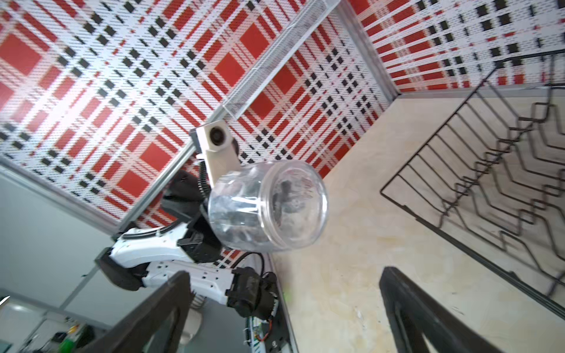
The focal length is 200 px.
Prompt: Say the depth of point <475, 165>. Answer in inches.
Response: 15.9 in.

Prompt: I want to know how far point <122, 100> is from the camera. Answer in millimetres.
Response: 587 mm.

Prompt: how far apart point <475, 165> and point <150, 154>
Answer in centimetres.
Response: 86.5 cm.

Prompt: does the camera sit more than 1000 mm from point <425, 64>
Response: No.

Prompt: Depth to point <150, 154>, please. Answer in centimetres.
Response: 64.5 cm.

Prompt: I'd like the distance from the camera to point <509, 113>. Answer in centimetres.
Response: 42.1 cm.

